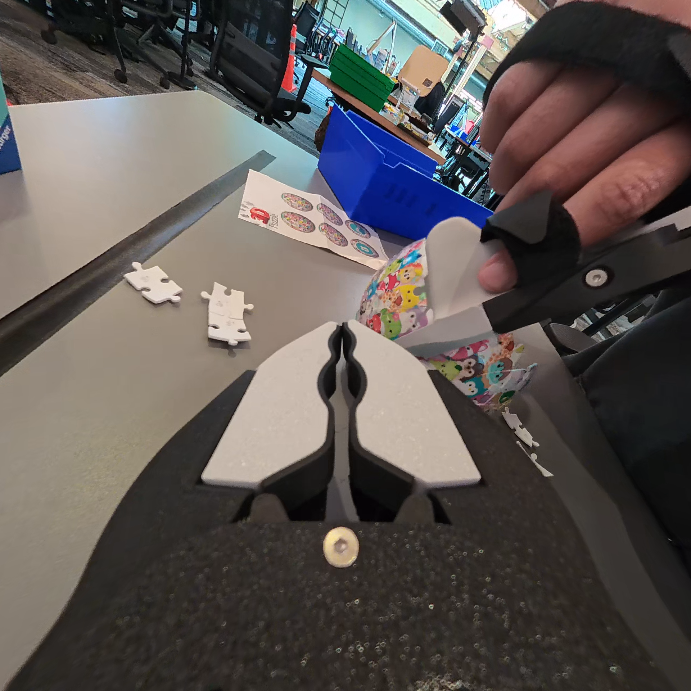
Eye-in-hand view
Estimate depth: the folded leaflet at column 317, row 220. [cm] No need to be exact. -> 40 cm
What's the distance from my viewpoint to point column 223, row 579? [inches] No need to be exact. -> 2 in
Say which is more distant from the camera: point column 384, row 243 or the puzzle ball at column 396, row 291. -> Point column 384, row 243
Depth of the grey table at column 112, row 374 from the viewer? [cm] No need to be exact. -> 16 cm
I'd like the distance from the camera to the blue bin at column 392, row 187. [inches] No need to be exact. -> 17 in
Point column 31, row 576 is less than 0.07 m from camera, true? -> No
